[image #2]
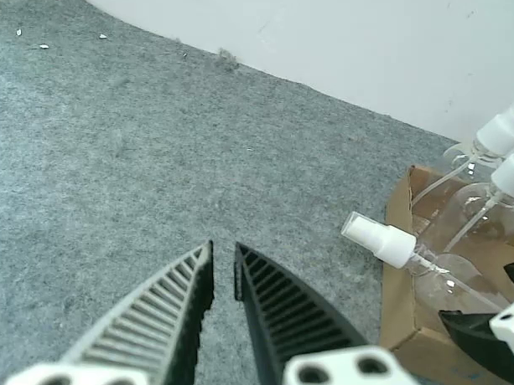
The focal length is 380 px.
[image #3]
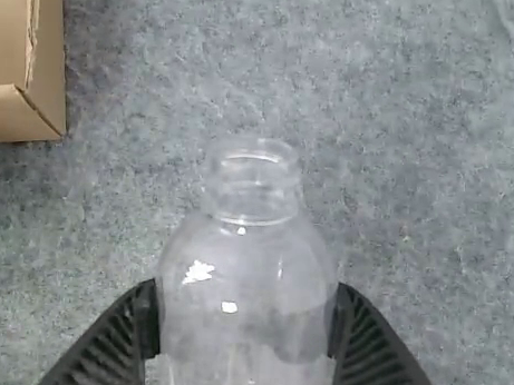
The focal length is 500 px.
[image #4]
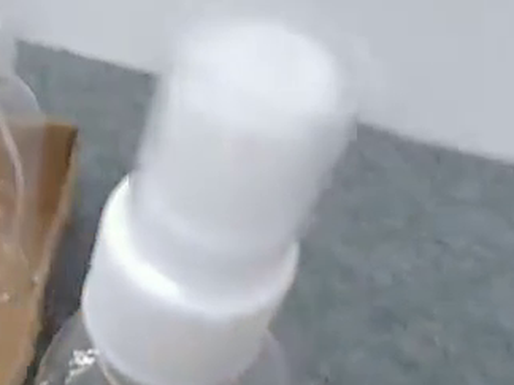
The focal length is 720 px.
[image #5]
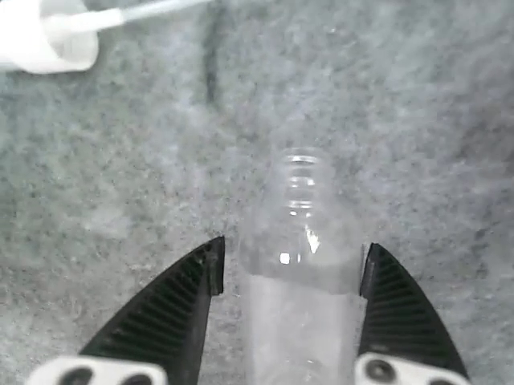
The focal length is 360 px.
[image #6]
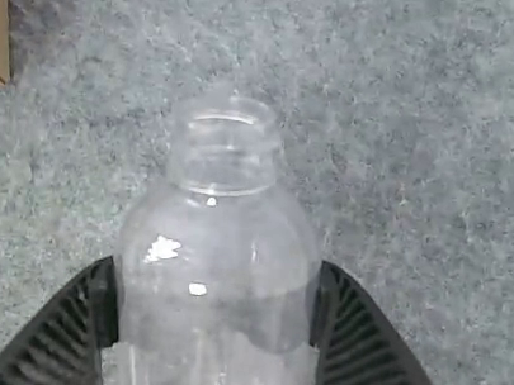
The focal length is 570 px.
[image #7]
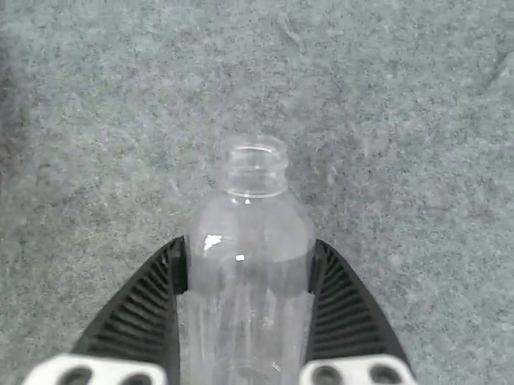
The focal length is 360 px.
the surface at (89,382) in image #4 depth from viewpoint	4.0in.
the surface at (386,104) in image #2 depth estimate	21.9in.
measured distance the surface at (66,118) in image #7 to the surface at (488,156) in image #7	10.8in.
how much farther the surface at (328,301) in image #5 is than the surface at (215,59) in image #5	1.7in.
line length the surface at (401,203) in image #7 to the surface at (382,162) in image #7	1.1in.
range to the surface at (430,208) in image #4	18.1in.
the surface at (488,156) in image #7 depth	9.5in.
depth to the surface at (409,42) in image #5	4.4in.
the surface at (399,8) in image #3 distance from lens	9.8in.
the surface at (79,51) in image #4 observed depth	19.2in.
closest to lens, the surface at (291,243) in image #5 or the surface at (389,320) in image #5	The surface at (389,320) in image #5.
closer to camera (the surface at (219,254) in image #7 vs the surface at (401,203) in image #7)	The surface at (219,254) in image #7.
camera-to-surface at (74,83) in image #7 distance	9.4in.
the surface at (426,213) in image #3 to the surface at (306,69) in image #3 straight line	3.4in.
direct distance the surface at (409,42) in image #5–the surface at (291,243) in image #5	3.2in.
